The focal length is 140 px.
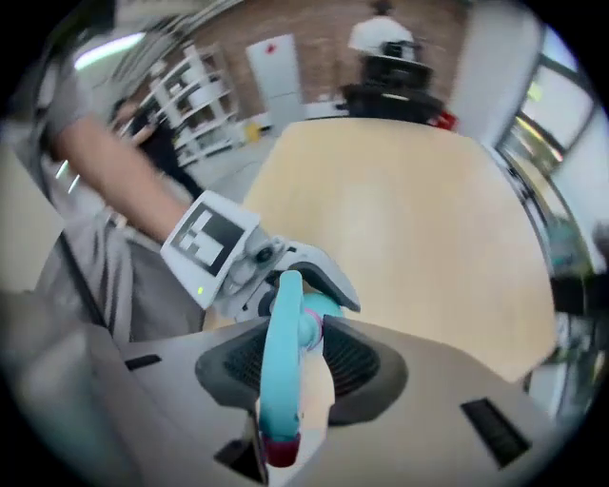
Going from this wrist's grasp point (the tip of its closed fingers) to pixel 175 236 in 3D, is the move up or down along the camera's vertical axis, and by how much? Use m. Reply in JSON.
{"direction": "up", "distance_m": 0.062}

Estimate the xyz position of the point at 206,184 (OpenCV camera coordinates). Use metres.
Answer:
(-1.631, -1.047, 2.024)

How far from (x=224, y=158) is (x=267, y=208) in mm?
2843

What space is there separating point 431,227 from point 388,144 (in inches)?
13.60

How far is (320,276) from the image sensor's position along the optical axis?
165 mm

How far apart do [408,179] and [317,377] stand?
1.667 feet

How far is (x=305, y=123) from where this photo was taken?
551mm

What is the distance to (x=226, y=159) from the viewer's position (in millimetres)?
2222

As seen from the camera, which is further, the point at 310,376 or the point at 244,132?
the point at 244,132

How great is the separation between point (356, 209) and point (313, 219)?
0.336ft

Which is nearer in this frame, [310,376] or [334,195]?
[310,376]

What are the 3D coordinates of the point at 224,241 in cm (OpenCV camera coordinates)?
(-7.3, -0.5, 12.0)

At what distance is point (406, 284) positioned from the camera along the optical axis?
0.23 metres

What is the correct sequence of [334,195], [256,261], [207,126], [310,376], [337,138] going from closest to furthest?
[256,261], [310,376], [334,195], [337,138], [207,126]

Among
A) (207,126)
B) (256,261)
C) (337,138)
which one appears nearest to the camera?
(256,261)

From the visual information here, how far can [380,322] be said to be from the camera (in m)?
0.22

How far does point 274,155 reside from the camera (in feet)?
1.57

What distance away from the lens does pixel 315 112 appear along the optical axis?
2.08 meters

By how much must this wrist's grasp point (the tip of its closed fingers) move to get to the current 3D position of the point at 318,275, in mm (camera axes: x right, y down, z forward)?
(23, -19, 60)

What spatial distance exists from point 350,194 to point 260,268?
29.1 centimetres

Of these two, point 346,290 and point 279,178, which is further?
point 279,178

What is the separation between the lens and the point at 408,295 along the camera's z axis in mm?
223

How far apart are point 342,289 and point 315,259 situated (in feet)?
0.15

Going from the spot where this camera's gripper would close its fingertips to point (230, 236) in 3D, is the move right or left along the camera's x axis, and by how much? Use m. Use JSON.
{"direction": "left", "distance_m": 0.060}

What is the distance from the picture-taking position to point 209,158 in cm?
246.8

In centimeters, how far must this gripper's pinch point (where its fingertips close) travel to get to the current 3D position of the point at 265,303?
5.7

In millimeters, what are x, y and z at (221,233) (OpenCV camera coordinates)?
(-76, -12, 120)
